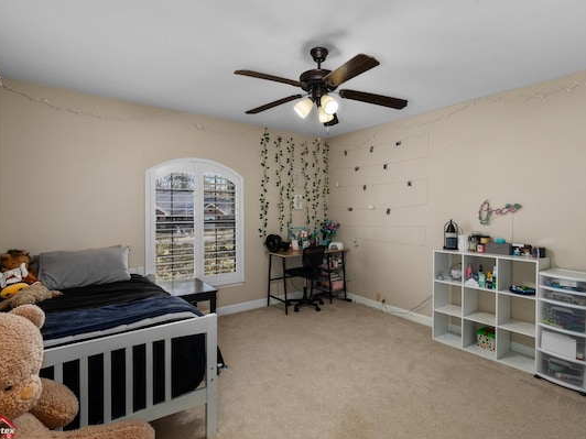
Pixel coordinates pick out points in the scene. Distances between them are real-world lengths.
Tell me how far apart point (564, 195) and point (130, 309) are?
3.50m

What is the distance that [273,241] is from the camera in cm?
444

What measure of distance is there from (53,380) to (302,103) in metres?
2.09

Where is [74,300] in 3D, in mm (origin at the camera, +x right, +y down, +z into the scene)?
(-1611, 603, 2510)

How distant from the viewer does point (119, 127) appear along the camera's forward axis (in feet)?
11.7

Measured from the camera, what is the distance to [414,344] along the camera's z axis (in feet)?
10.5

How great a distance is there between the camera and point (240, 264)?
4390mm

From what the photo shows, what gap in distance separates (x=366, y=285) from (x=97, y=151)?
3626mm

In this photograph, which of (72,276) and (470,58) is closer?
(470,58)

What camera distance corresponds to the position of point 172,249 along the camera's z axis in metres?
3.90

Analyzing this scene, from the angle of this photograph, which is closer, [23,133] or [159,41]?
[159,41]

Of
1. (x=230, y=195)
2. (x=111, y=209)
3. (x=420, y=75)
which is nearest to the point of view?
(x=420, y=75)

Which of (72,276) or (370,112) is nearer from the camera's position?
(72,276)

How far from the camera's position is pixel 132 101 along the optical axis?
3591 millimetres

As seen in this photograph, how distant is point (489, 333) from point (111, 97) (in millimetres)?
4463

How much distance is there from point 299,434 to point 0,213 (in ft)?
10.3

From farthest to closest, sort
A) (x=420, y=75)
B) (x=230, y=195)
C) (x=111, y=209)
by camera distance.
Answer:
1. (x=230, y=195)
2. (x=111, y=209)
3. (x=420, y=75)

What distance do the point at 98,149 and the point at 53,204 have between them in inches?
26.8

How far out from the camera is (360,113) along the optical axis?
12.6 ft

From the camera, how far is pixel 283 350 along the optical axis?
10.3ft

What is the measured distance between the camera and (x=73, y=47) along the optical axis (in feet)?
7.91

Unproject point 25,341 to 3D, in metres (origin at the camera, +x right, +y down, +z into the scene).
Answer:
(-0.90, 0.41, 1.15)

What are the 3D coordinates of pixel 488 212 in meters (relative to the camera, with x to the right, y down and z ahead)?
(1.99, -0.07, 3.18)
